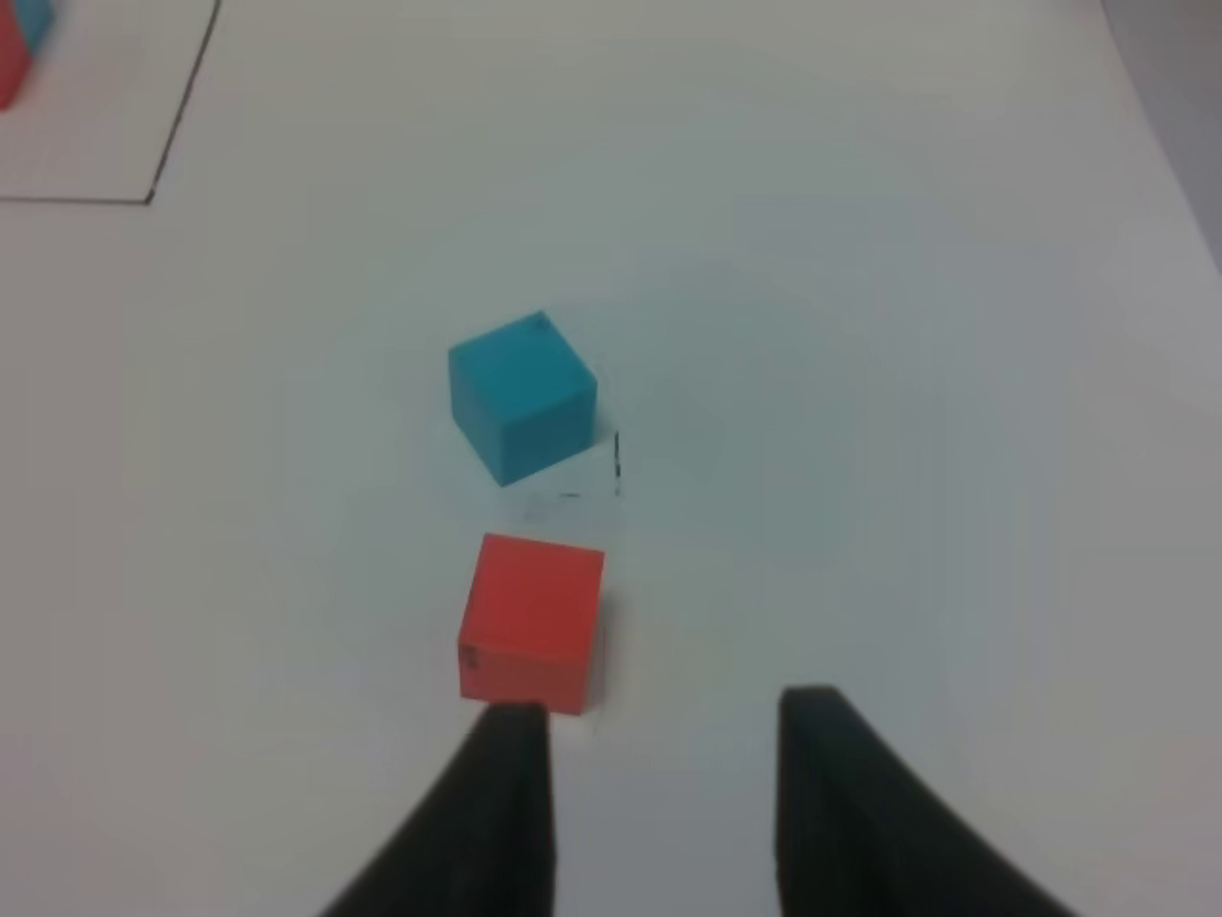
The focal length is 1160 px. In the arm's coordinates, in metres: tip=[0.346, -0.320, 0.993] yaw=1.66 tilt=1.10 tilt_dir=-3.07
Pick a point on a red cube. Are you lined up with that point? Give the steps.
Red cube: pixel (531, 606)
Where the gripper would land if lowered straight down: below the image
Error right in the image ≈ -0.013 m
Error up in the image ≈ 0.146 m
Image right, in the arm's axes = (cos(yaw), sin(yaw)) = (cos(1.66), sin(1.66)) = (-0.089, 0.996)
Image up, in the arm's axes = (-sin(yaw), cos(yaw)) = (-0.996, -0.089)
Move = error right · image right + error up · image up = -0.013 · (-0.089, 0.996) + 0.146 · (-0.996, -0.089) = (-0.144, -0.026) m
Goal = tip + move = (0.346, -0.320) + (-0.144, -0.026) = (0.202, -0.346) m
Length of the move = √((-0.144)² + (-0.026)²) = 0.146 m
Lined up (within 0.02 m)? 0.146 ≥ 0.02, so no
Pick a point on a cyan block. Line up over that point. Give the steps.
Cyan block: pixel (524, 392)
Where the gripper would land if lowered straight down: below the image
Error right in the image ≈ -0.019 m
Error up in the image ≈ 0.233 m
Image right, in the arm's axes = (cos(yaw), sin(yaw)) = (cos(1.66), sin(1.66)) = (-0.089, 0.996)
Image up, in the arm's axes = (-sin(yaw), cos(yaw)) = (-0.996, -0.089)
Move = error right · image right + error up · image up = -0.019 · (-0.089, 0.996) + 0.233 · (-0.996, -0.089) = (-0.230, -0.040) m
Goal = tip + move = (0.346, -0.320) + (-0.230, -0.040) = (0.116, -0.360) m
Length of the move = √((-0.230)² + (-0.040)²) = 0.233 m
Lined up to begin with (within 0.02 m)? 0.233 ≥ 0.02, so no
